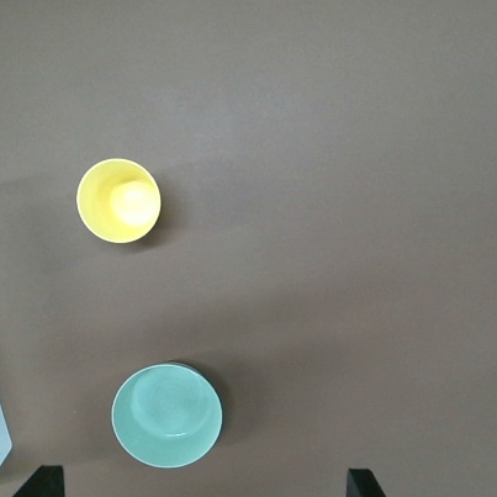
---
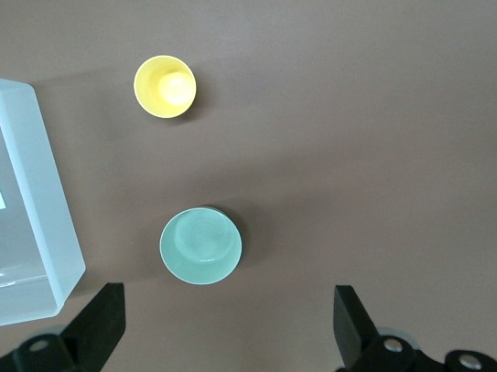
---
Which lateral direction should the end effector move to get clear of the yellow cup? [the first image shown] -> right
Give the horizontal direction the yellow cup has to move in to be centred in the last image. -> right
